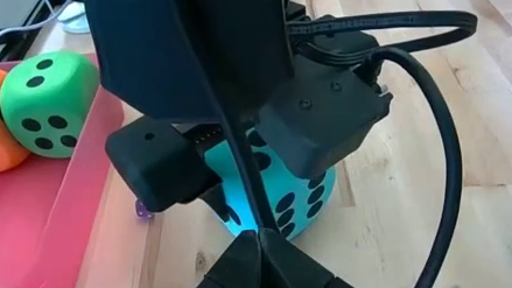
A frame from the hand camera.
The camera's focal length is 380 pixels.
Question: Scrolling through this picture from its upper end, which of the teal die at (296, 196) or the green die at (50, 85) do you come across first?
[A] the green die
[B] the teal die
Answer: A

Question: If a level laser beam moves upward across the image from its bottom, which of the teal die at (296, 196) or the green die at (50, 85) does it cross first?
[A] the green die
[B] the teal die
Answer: B

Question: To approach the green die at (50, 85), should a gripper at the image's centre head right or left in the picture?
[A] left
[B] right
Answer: A

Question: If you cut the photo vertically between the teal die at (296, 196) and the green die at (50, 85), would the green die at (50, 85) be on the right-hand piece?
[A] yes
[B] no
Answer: B

